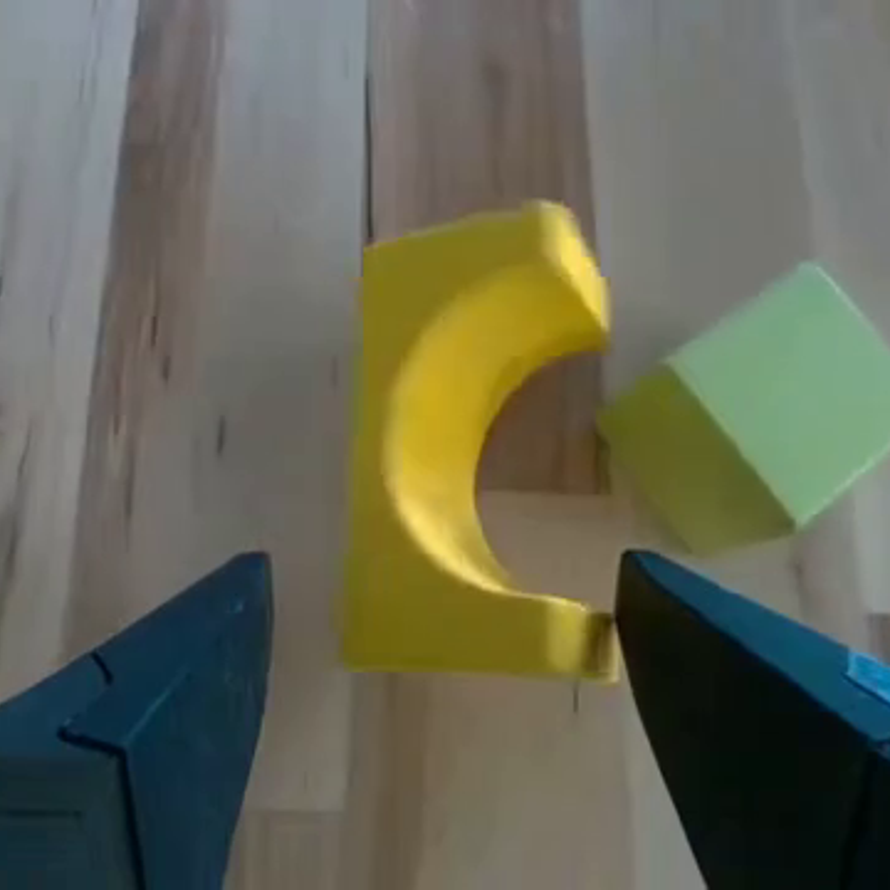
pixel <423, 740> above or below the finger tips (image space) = below
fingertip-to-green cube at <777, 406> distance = 2.1 inches
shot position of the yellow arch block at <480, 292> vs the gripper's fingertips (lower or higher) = higher
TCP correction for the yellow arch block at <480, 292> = right 0.1 inches and up 1.5 inches
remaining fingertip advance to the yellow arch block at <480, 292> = 0.5 inches
